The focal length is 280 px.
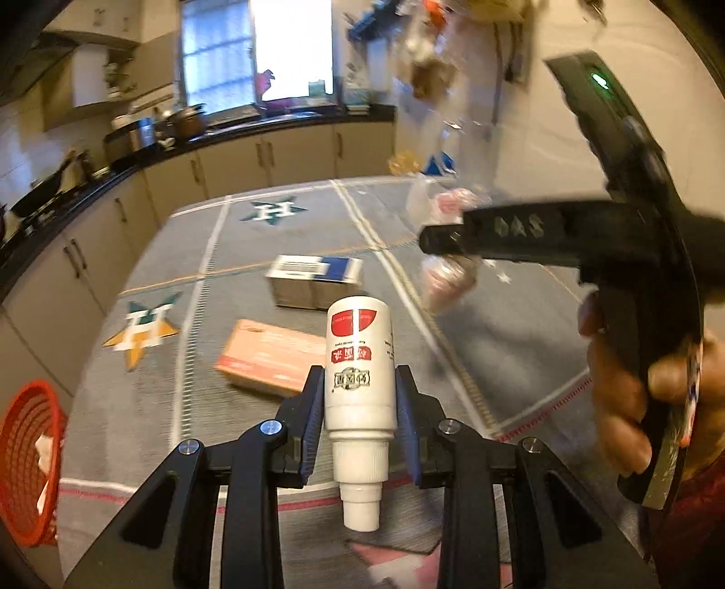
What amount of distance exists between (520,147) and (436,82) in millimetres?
502

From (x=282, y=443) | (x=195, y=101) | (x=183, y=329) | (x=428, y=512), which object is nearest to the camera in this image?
(x=282, y=443)

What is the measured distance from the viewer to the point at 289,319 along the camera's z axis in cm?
23.7

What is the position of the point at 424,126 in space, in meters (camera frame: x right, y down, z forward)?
(0.277, -0.755, 1.006)

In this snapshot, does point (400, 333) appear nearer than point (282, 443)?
No

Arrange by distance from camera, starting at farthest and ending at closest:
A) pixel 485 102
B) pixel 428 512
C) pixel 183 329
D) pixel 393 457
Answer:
pixel 485 102, pixel 183 329, pixel 393 457, pixel 428 512

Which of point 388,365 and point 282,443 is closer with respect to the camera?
point 282,443

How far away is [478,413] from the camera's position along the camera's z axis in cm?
16.8

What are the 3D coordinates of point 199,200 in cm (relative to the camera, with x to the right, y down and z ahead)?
(-89.7, -56.0, 128.5)

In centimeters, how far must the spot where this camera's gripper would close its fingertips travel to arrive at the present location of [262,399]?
8.8

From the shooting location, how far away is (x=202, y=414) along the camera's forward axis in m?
0.162

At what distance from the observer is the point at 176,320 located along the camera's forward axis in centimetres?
23.1

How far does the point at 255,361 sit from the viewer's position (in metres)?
0.172

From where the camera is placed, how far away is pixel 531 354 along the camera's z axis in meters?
0.204

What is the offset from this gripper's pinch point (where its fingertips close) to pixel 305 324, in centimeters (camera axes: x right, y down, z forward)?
(-4.6, -1.5, 10.2)

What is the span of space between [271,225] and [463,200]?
28.8cm

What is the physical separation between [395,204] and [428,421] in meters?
0.403

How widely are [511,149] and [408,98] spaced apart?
755 millimetres

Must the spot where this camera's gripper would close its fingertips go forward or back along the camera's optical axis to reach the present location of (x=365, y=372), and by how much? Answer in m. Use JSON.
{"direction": "back", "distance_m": 0.029}

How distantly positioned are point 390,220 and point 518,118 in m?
0.535

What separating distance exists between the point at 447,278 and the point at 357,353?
0.258ft

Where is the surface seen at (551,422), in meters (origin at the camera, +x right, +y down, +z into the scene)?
(0.140, 0.089, 0.155)

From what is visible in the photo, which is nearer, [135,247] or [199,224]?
[199,224]

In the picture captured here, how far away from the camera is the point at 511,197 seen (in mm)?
499

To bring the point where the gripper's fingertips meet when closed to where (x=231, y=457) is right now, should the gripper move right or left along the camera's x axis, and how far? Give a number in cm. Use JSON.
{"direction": "left", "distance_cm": 3.8}

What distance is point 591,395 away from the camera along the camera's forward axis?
0.542ft

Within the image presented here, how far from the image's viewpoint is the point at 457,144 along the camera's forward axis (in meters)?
0.433
